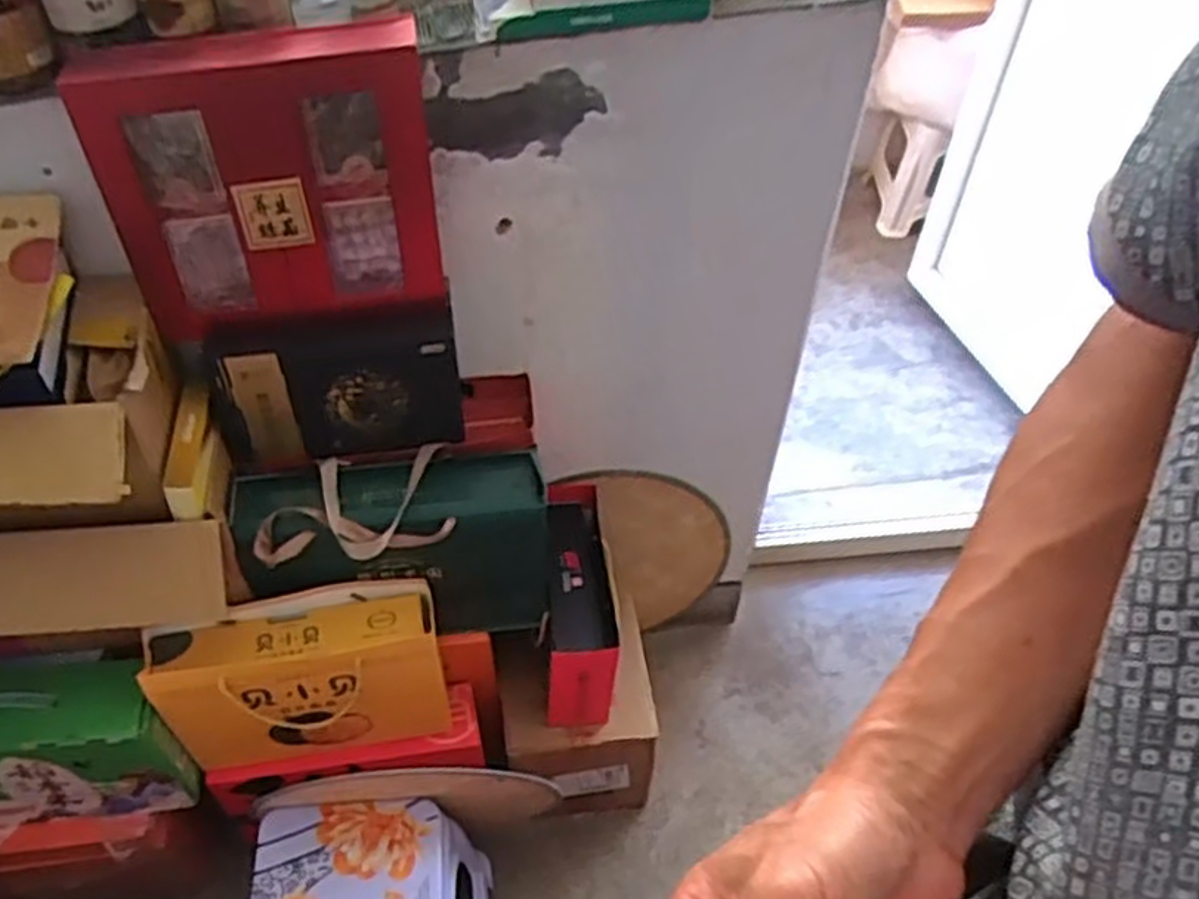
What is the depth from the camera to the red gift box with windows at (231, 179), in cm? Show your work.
Edge pixels: (72, 128), (422, 74)
Real span parallel to the image plane ≈ 35.6 cm
Span in pixels = √((422 − 72)² + (128 − 74)²) = 354 px
Focal length ≈ 930 px
Distance = focal length × real span / span in pixels = 930 × 35.6 / 354 = 93.5 cm
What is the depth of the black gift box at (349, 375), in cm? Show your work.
Edge pixels: (212, 400), (460, 375)
Real span parallel to the image plane ≈ 29.2 cm
Span in pixels = √((460 − 212)² + (400 − 375)²) = 249 px
Distance = focal length × real span / span in pixels = 930 × 29.2 / 249 = 109.1 cm
